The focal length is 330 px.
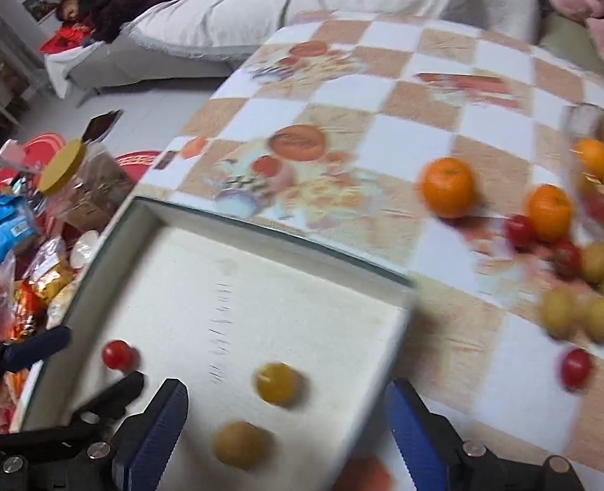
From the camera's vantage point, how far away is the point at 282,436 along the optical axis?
149 millimetres

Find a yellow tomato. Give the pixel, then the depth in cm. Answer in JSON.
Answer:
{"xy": [276, 384], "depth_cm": 14.8}

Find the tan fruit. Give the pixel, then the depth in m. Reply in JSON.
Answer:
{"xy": [241, 444], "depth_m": 0.133}

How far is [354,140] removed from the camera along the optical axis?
0.810 ft

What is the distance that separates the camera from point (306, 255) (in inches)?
7.00

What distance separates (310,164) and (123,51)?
159.0 cm

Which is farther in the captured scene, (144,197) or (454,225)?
(144,197)

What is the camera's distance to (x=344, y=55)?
1.045ft

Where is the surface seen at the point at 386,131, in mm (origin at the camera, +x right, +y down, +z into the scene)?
(67, -93, 244)

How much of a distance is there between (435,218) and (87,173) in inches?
19.46

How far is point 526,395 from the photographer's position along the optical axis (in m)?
0.132

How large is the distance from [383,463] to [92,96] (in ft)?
9.640

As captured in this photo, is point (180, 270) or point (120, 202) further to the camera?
point (120, 202)

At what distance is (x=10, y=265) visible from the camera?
16.08 inches

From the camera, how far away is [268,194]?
239 millimetres

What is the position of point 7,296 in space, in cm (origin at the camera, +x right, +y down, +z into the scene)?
(-51.0, 6.2, 38.9)

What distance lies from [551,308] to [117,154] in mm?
1696

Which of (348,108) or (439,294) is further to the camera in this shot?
(348,108)

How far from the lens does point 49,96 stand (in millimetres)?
2913
